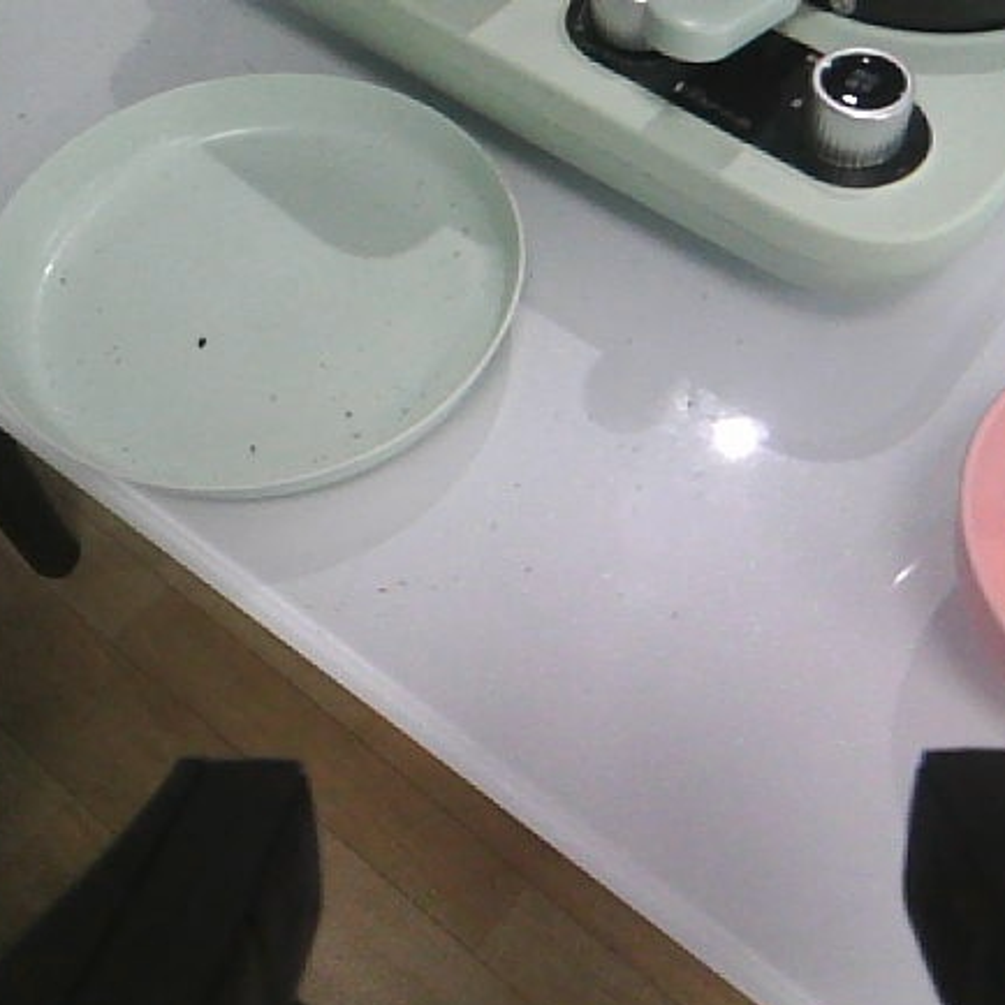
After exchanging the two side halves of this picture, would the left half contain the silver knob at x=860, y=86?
yes
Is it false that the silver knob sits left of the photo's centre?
yes
